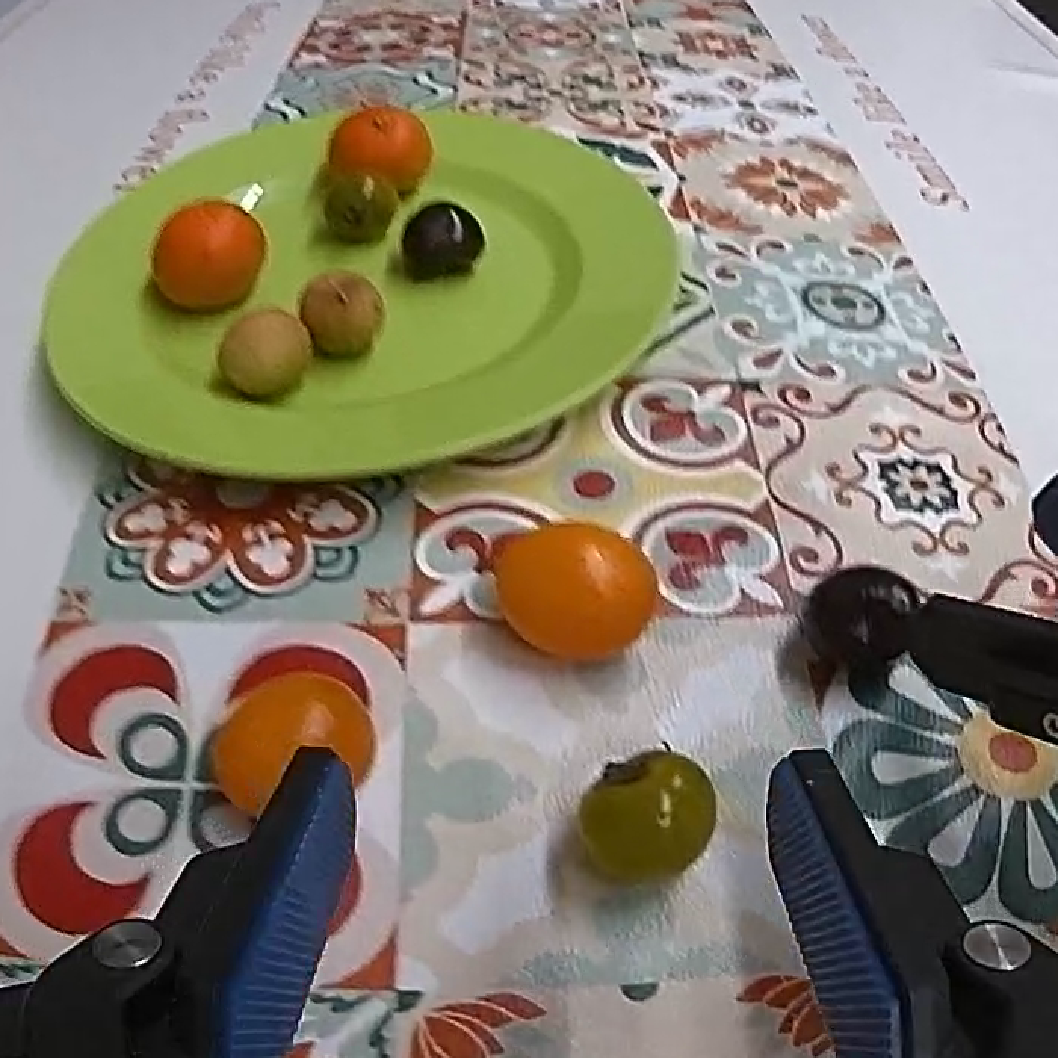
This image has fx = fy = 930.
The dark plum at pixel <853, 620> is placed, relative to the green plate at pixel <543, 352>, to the right in this shot.
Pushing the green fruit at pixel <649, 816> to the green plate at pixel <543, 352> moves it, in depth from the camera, farther
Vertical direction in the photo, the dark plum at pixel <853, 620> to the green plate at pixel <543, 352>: up.
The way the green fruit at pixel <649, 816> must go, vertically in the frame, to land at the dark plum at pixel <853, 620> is up.
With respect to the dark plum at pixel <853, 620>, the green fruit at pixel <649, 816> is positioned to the left in the frame.
